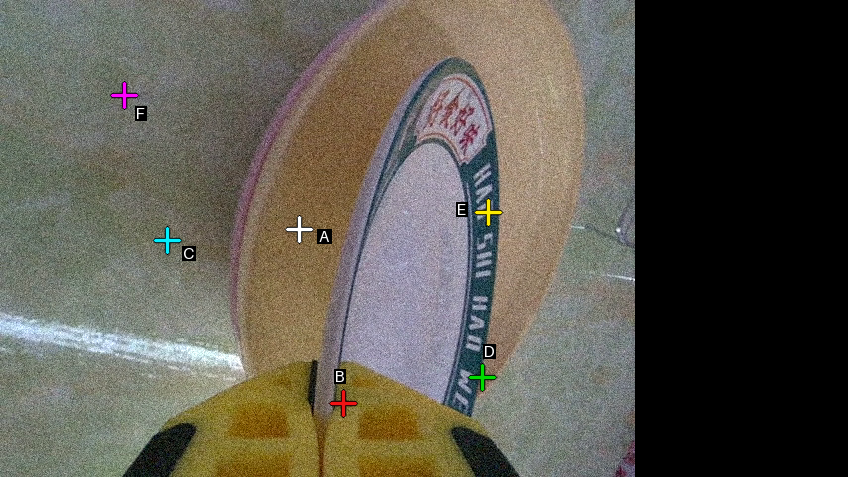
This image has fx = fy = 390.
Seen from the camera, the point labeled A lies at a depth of 143 millimetres.
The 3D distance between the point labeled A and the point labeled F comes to 70 millimetres.
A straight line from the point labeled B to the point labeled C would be 89 millimetres long.
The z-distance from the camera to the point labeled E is 193 millimetres.
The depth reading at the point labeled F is 113 millimetres.
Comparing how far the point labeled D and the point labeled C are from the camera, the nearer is the point labeled C.
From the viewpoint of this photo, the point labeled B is 70 millimetres away.
